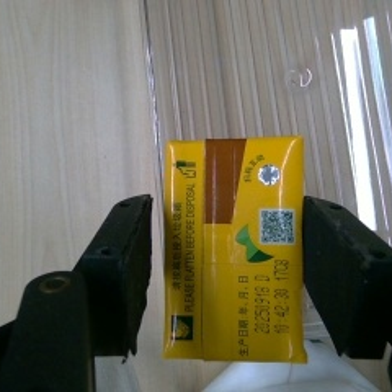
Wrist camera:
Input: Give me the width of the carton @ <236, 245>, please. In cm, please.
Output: approximately 3 cm
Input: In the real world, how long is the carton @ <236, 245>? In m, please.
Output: approximately 0.05 m
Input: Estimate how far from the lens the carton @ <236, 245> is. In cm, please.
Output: approximately 8 cm
